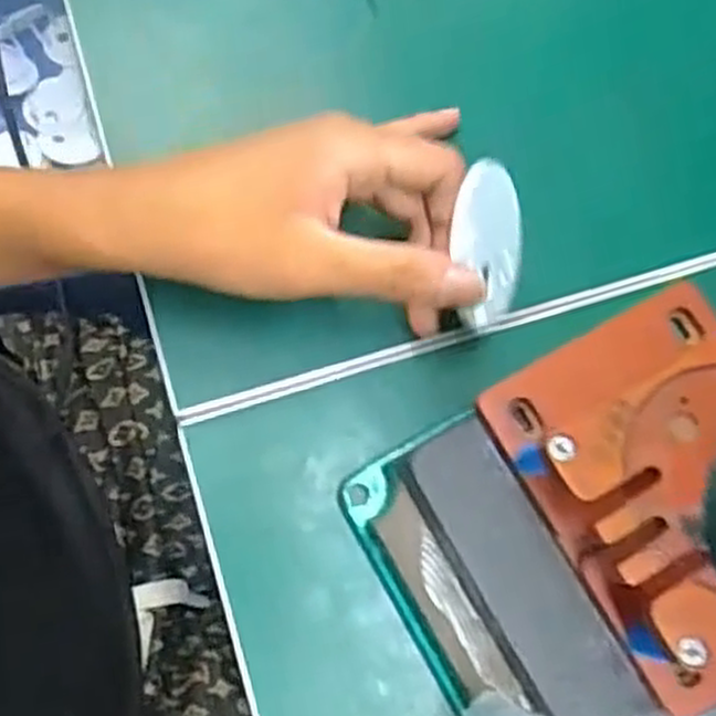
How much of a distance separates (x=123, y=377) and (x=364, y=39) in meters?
0.24

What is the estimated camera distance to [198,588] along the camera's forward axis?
556 millimetres

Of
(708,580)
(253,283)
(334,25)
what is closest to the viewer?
(708,580)

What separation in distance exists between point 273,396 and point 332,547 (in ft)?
0.21

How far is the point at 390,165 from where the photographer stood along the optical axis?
11.79 inches

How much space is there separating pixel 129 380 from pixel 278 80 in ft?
0.68

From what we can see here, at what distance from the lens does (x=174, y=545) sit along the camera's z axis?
522mm

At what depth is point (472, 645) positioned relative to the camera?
1.026 feet

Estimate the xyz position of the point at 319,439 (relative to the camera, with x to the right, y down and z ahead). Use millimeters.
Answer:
(-16, 32, 354)

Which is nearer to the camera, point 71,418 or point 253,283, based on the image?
point 253,283

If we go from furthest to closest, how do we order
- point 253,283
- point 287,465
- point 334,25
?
point 334,25
point 287,465
point 253,283

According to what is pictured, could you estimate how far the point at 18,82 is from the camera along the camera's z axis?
0.84 metres

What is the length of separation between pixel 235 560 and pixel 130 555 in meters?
0.16

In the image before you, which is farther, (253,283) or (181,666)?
(181,666)

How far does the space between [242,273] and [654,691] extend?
18.6 cm

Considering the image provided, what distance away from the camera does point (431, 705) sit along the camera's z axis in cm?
33.4

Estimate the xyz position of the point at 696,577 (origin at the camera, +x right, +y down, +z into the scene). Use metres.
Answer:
(0.090, 0.058, 0.247)

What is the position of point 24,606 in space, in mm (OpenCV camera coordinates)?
(-145, 107, 372)

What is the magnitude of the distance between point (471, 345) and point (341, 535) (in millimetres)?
94

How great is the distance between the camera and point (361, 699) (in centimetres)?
33.4

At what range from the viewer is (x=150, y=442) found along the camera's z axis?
497 mm

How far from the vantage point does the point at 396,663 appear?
0.34 metres

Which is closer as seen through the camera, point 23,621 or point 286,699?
point 286,699
